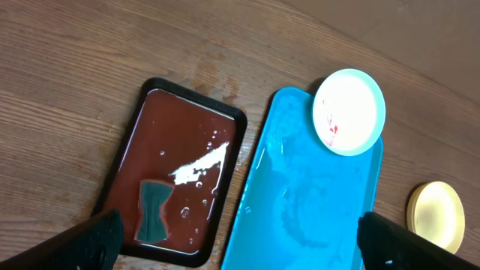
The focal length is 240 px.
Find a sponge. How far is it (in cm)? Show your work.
Pixel: (155, 188)
Opposite edges: (151, 243), (157, 180)
Size in the image = √((157 - 151)² + (243 - 180)²) = 63 px
True size ≈ 10.1 cm
Depth = focal length × true size / size in the image = 240 × 10.1 / 63 = 38.5 cm
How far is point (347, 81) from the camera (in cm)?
55.7
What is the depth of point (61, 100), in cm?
37.6
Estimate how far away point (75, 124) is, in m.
0.38
